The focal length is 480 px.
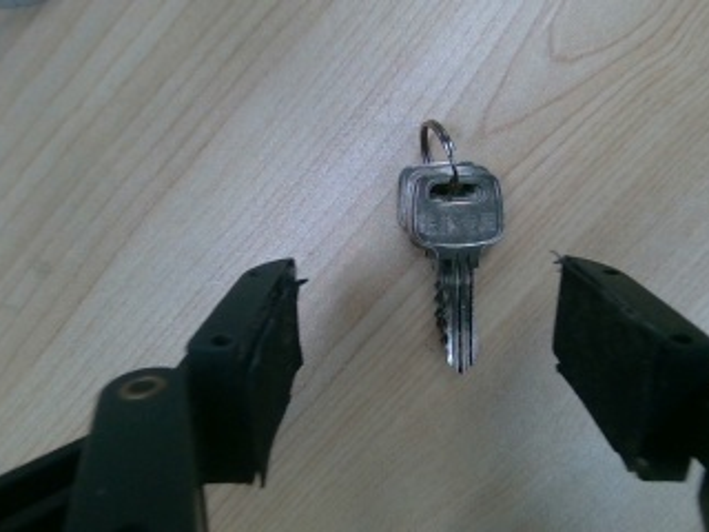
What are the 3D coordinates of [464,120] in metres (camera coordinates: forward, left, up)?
(0.131, -0.030, 0.040)

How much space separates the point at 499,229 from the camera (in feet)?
0.399

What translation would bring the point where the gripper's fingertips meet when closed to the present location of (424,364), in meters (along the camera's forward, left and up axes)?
(0.022, -0.004, -0.020)

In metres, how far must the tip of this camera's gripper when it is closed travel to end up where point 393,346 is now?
0.028

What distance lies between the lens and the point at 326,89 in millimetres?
135

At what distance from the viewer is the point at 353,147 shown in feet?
0.442

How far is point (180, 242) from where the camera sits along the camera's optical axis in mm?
141

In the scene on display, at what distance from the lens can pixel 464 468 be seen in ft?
0.441

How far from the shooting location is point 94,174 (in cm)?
14.3

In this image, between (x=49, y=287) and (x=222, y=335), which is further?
(x=49, y=287)

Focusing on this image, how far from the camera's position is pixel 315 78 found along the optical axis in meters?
0.135

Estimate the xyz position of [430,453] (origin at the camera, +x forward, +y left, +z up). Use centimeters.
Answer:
(13.5, -2.2, -5.3)

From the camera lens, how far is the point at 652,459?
0.235 feet

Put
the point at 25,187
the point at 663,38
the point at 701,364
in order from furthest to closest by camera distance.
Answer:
1. the point at 25,187
2. the point at 663,38
3. the point at 701,364

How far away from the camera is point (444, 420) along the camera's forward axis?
135 mm

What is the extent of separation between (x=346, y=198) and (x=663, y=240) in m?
0.088

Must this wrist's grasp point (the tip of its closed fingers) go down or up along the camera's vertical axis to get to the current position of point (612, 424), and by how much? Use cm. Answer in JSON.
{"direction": "down", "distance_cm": 1.9}

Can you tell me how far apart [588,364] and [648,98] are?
0.083m

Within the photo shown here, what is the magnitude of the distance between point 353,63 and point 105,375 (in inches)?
4.57

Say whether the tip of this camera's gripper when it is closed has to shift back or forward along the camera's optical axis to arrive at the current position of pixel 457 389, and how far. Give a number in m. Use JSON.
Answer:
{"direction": "forward", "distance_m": 0.021}

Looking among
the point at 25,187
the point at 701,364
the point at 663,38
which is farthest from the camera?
the point at 25,187

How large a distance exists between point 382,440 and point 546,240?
0.238 ft

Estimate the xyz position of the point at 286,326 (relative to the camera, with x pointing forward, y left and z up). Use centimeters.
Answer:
(9.4, 1.3, -1.2)

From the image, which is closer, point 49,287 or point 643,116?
point 643,116

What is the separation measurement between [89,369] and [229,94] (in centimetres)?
9.1

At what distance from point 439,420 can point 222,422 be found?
80mm
